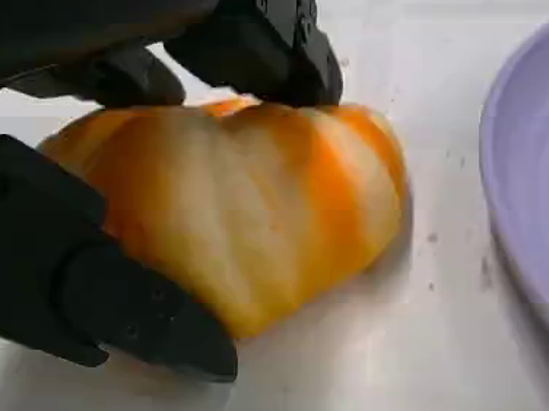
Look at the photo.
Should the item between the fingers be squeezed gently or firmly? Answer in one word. Gently
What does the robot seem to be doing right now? Picking up a bread-like item
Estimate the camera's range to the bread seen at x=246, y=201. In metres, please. 0.128
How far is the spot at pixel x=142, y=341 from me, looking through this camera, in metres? 0.102
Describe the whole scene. Black gripper fingers are closed around a golden-brown and cream item that looks like a bread roll or croissant. It sits on a white surface with a few small dark specks. Part of a light purple round dish shows at the right edge.
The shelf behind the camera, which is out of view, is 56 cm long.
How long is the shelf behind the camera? The shelf is 56 cm long.
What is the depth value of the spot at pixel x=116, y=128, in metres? 0.124
